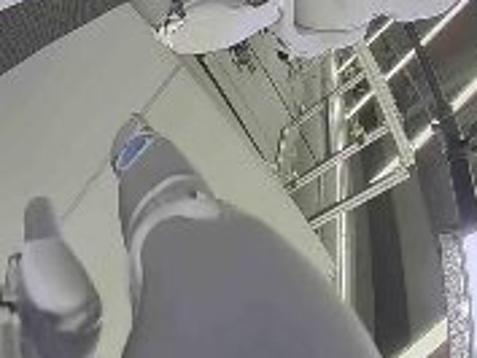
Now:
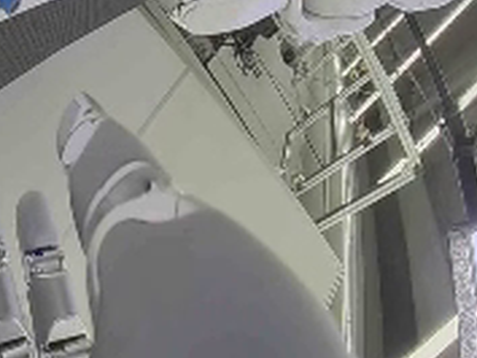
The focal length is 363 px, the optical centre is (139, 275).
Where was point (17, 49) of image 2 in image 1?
out of view
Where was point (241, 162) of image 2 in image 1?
[232, 159]
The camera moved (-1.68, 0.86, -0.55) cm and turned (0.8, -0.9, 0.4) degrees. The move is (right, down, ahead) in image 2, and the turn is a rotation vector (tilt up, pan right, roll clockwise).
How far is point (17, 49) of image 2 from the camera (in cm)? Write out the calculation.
Same point in image 1: out of view, so can't triangulate
Depth by eye: about 38.4 cm
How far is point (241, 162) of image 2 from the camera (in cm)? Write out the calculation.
Same point in image 1: (232, 159)
Lens distortion: too large to triangulate
Depth by eye: about 128.7 cm
